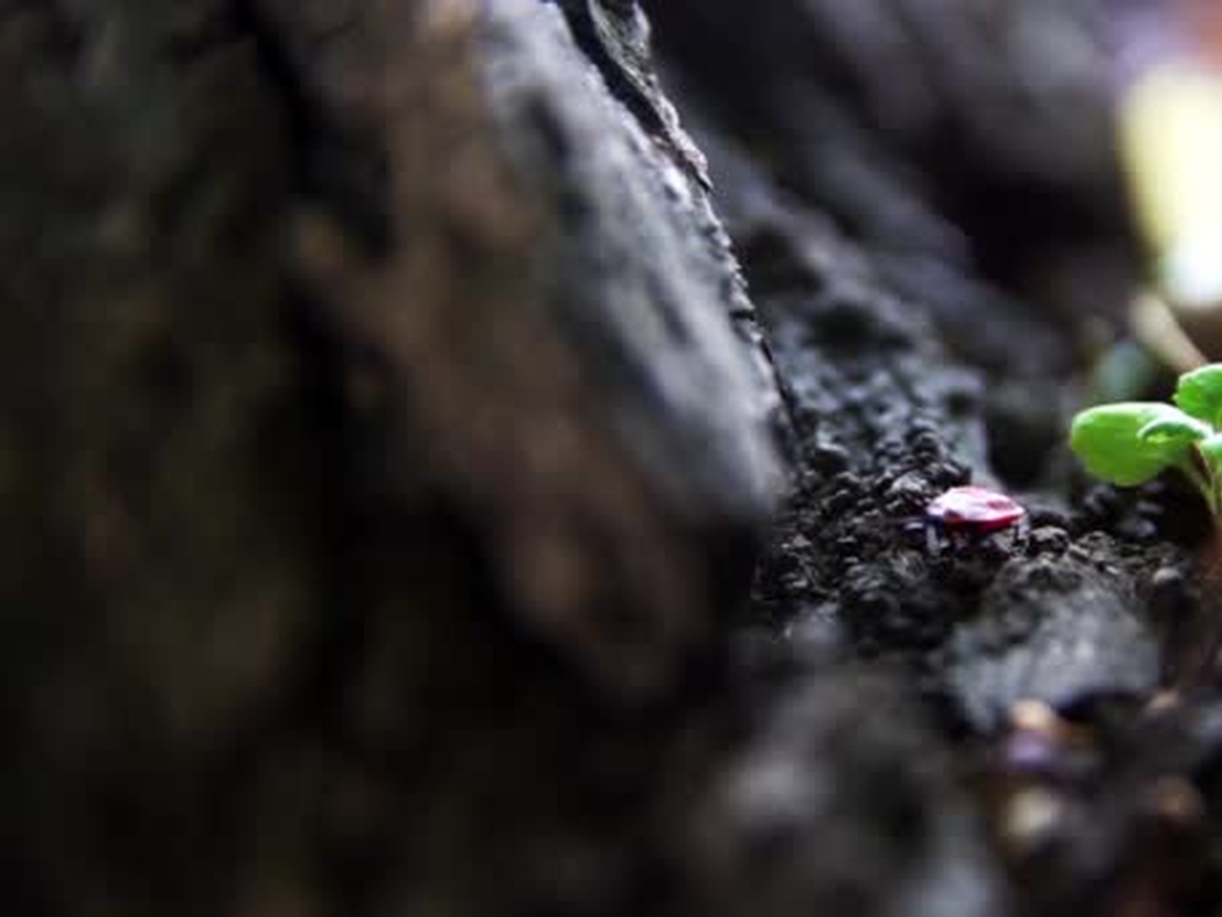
Q: What's the depth of the small green leaf at pixel x=1129, y=441 in this frame? [m]
A: 0.151
Q: Along its longest axis, how long is the small green leaf at pixel x=1129, y=441? [m]
A: 0.012
Q: What is the distance between the camera and the red insect at pixel x=974, y=510? [m]
A: 0.157
